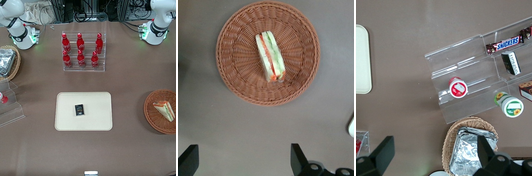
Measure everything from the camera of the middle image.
Input: check: width of the basket seen at (237, 76) < 60 cm?
Output: Yes.
Input: What is the depth value of the basket seen at (237, 76)? Round it.
Output: 50 cm.
